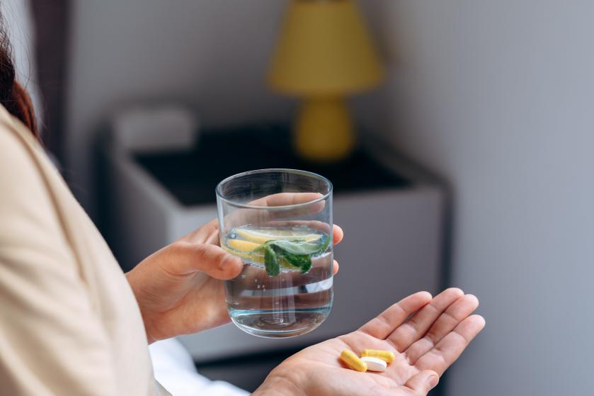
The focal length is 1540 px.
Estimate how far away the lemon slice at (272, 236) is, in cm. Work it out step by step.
Edges: (234, 232), (321, 237)
Real span ≈ 7.8 cm
Span in the image = sqrt((321 - 234)^2 + (237 - 232)^2) = 87 px
Distance from the camera = focal length * real span / span in the image = 1540 * 7.8 / 87 = 138.1 cm
